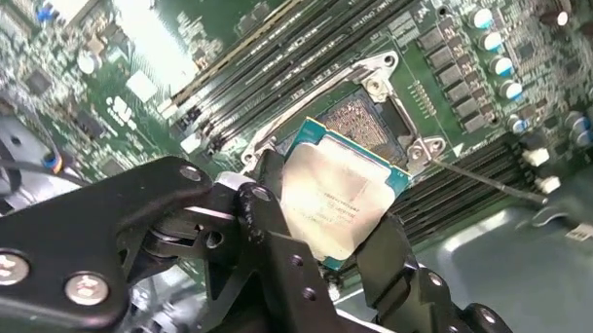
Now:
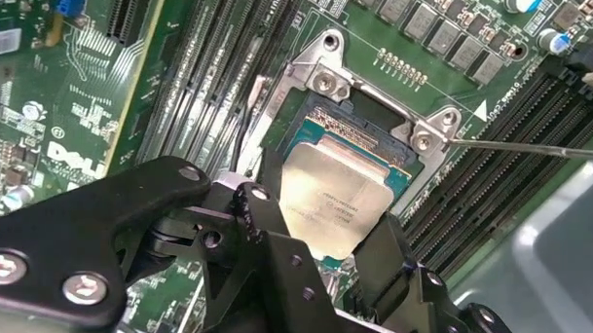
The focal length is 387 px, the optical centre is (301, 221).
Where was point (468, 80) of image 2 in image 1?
[459, 125]
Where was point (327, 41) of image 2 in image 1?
[387, 59]
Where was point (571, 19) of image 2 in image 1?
[529, 115]
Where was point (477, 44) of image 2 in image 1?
[474, 105]
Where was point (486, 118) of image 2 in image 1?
[458, 155]
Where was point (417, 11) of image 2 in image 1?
[451, 67]
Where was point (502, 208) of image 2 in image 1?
[443, 221]
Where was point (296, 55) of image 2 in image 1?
[362, 58]
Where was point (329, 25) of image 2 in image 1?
[393, 49]
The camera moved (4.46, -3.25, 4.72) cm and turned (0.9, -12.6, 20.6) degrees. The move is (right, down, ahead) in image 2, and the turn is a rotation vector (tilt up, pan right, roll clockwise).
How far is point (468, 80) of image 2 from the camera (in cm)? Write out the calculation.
Same point in image 1: (459, 125)
Lens distortion: small
With the camera's turn undone = (459, 125) rotated by (-0.9, 12.6, -20.6) degrees = (516, 50)
Parallax in x = 516 - 468 = 48 px
Pixels from centre = 516 - 301 = 215 px
Depth = (focal length × move right - pixels from centre × move ahead) / parallax = (387 × 4.46 - 215 × 4.72) / 48 = (1726.02 - 1014.8) / 48 = 711.22 / 48 = 14.8 cm
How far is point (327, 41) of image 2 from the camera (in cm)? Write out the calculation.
Same point in image 1: (387, 59)
Lens distortion: small
With the camera's turn undone = (387, 59) rotated by (-0.9, 12.6, -20.6) degrees = (412, 20)
Parallax in x = 412 - 327 = 85 px
Pixels from centre = 412 - 301 = 111 px
Depth = (focal length × move right - pixels from centre × move ahead) / parallax = (387 × 4.46 - 111 × 4.72) / 85 = (1726.02 - 523.92) / 85 = 1202.1 / 85 = 14.1 cm
